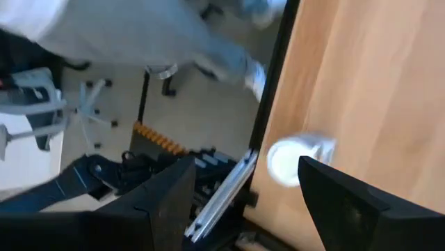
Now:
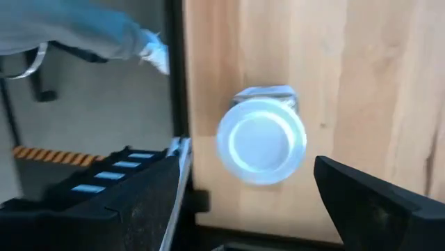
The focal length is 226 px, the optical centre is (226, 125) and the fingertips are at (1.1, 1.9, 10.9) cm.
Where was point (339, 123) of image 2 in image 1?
[367, 177]
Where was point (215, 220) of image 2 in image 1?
[257, 217]
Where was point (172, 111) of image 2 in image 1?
[253, 130]
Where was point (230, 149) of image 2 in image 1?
[273, 168]
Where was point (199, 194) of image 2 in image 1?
[251, 194]
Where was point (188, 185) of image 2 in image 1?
[246, 185]
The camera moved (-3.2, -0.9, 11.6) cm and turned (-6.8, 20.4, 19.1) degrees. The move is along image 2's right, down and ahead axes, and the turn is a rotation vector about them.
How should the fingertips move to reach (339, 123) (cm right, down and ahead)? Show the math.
Match in image 1: (367, 177)
Lens distortion: small
Corrected for the turn = (367, 177) rotated by (6.8, -20.4, -19.1) degrees = (276, 115)
Shift in x = 276 − 339 = -63 px
Pixels from centre = 276 − 226 = 50 px
Depth = (focal length × move right − pixels from centre × move ahead) ÷ shift = (226 × (-3.2) − 50 × 11.6) ÷ (-63) = (-723.2 − 580) ÷ (-63) = -1303.2 ÷ (-63) = 20.7 cm
Right of the camera = (x − centre x) × depth ÷ focal length = (339 − 226) × 20.7 ÷ 226 = 10.3 cm
Down from the camera = (y − centre y) × depth ÷ focal length = (123 − 125) × 20.7 ÷ 226 = -0.2 cm
Offset = (right, down, depth) − fingertips = (10.3, -0.2, 20.7) − (1.1, 1.9, 10.9) = (9.2, -2.1, 9.8) cm
Between the fingers? no
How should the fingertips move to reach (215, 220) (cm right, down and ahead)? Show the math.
Match in image 1: (257, 217)
Lens distortion: small
Corrected for the turn = (257, 217) rotated by (6.8, -20.4, -19.1) degrees = (201, 186)
Shift in y = 186 − 220 = -34 px
Pixels from centre = 186 − 125 = 61 px
Depth = (focal length × move down − pixels from centre × move ahead) ÷ shift = (226 × (-0.9) − 61 × 11.6) ÷ (-34) = (-203.4 − 707.6) ÷ (-34) = -911 ÷ (-34) = 26.8 cm
Right of the camera = (x − centre x) × depth ÷ focal length = (215 − 226) × 26.8 ÷ 226 = -1.3 cm
Down from the camera = (y − centre y) × depth ÷ focal length = (220 − 125) × 26.8 ÷ 226 = 11.3 cm
Offset = (right, down, depth) − fingertips = (-1.3, 11.3, 26.8) − (1.1, 1.9, 10.9) = (-2.4, 9.4, 15.9) cm
Between the fingers? no
